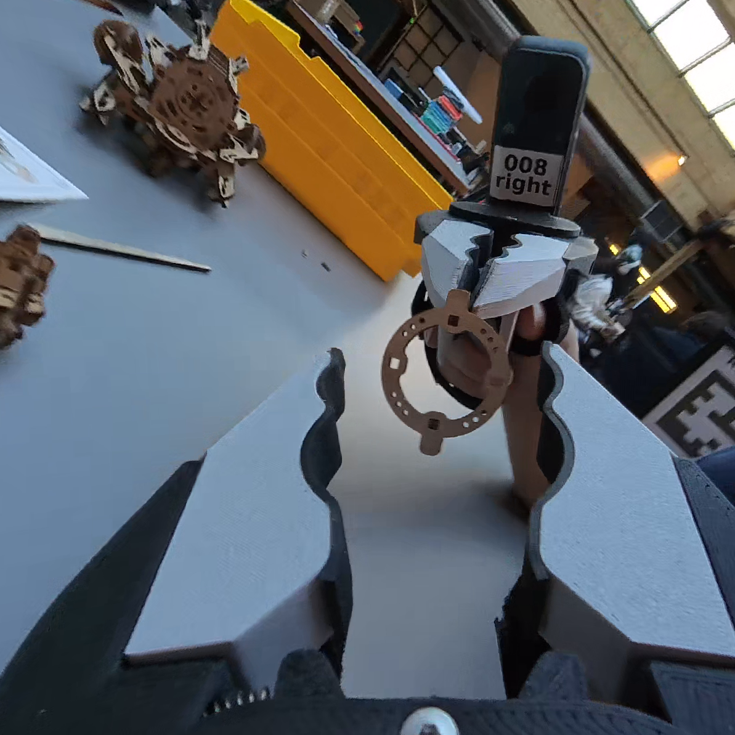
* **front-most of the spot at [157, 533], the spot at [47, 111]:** spot at [157, 533]
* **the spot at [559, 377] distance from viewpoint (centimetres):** 11.0
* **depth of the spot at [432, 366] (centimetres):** 28.2
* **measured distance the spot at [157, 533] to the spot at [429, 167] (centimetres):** 180.9
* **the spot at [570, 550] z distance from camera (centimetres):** 6.9
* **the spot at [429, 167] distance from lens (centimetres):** 172.7
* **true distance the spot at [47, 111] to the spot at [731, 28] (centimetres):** 484.7
